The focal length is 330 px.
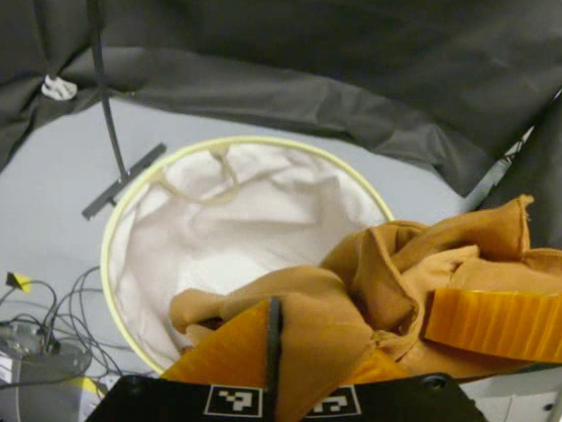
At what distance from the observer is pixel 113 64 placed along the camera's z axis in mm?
792

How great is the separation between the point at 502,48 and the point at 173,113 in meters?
1.01

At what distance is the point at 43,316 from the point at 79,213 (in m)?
0.34

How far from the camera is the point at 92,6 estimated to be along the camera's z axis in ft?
1.04

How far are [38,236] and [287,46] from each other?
2.922 feet

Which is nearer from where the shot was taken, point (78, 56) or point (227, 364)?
point (227, 364)

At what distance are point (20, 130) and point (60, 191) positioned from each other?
297mm

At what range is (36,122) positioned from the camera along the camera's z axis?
2.656 feet

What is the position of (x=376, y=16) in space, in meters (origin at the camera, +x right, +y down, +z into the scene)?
(0.225, -0.510, 0.614)

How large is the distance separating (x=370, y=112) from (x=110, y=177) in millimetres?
819

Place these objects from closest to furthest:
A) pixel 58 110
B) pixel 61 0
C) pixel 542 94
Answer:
pixel 61 0 → pixel 542 94 → pixel 58 110

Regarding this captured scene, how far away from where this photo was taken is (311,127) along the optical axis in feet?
3.25

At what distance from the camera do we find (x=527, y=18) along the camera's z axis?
499 mm

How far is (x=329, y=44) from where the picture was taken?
71.6cm

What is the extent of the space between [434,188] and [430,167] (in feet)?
0.34

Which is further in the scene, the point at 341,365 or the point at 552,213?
the point at 552,213

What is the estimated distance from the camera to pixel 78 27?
2.068 feet

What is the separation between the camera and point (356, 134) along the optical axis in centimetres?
103.2

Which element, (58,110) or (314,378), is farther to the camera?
(58,110)

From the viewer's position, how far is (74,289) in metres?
0.69

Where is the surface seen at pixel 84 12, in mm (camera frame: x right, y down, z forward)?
(-549, -569, 597)

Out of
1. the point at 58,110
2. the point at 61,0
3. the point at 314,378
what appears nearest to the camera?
the point at 314,378

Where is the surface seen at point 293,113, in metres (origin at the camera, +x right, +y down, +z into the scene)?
(0.035, -0.327, 0.933)
